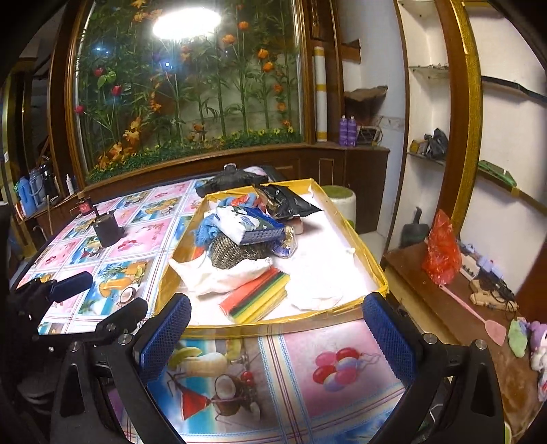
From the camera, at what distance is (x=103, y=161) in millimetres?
1081

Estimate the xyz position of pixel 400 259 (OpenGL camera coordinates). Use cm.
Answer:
(67.9, -13.7, -100.6)

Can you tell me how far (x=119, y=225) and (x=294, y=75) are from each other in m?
1.428

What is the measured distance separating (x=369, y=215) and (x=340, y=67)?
1.229 meters

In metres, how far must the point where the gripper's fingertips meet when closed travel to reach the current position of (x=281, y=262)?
0.163

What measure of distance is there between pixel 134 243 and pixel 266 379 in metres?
0.423

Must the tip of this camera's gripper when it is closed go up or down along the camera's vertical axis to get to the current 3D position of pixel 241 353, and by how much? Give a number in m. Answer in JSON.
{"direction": "down", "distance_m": 0.088}

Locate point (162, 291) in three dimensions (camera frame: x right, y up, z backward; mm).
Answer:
(-143, -71, -233)

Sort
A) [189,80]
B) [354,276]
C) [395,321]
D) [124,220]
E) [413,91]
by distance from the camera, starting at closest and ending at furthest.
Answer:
[395,321] → [354,276] → [124,220] → [413,91] → [189,80]

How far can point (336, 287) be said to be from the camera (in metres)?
0.237

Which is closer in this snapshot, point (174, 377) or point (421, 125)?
point (174, 377)

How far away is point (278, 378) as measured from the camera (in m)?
0.169

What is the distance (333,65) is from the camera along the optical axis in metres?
1.150

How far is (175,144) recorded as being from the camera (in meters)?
1.221

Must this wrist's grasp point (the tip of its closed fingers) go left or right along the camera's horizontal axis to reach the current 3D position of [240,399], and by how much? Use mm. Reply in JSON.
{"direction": "left", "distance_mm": 35}

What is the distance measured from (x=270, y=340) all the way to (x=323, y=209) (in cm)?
27.7

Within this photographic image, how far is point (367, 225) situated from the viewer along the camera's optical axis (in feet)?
5.644

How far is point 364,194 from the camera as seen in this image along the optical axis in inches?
60.66

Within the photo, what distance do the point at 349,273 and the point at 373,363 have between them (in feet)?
0.417

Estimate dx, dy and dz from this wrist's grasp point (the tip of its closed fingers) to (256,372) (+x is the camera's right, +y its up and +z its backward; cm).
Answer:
(-2.1, -10.0, -4.7)

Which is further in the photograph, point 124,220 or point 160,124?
point 160,124

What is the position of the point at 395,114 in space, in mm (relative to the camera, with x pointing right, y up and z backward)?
(885, 891, -1203)

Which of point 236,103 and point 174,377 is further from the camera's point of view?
point 236,103

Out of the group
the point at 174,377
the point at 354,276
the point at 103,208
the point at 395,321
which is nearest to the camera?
the point at 395,321

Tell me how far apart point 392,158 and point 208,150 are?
1.360 m

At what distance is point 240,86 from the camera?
3.794 ft

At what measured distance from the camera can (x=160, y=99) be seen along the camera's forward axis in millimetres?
1018
